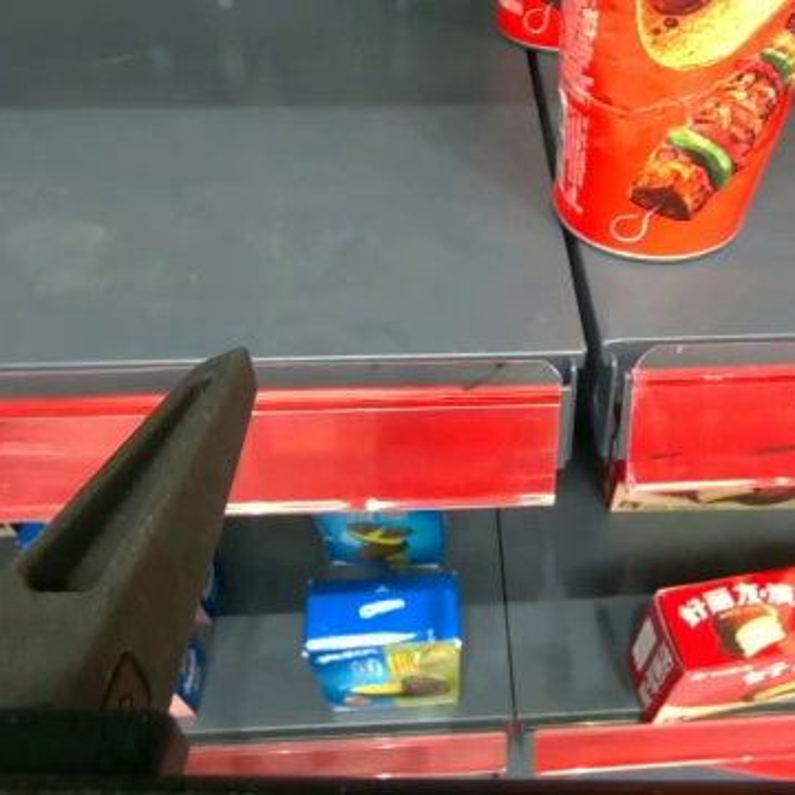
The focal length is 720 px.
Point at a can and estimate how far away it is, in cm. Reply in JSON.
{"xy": [681, 67], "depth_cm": 18.8}
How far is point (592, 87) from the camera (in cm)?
20.1
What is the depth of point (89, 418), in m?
0.201
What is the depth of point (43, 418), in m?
0.200
